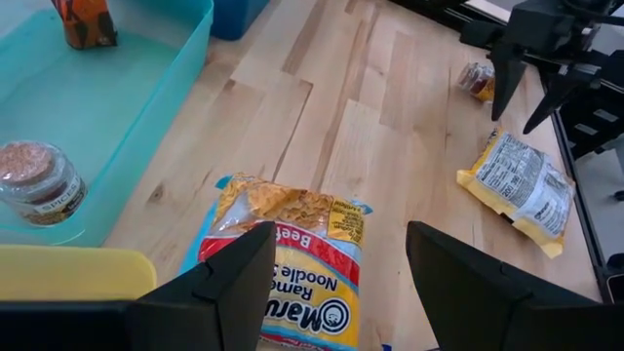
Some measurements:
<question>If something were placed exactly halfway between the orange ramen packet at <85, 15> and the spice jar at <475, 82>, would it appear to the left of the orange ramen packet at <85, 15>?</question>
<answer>no</answer>
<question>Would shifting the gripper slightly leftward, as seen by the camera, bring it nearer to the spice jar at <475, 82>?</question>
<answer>no</answer>
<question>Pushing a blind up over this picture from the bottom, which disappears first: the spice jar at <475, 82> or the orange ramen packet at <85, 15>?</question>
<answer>the spice jar</answer>
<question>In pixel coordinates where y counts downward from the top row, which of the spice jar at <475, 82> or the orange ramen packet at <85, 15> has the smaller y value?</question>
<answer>the orange ramen packet</answer>
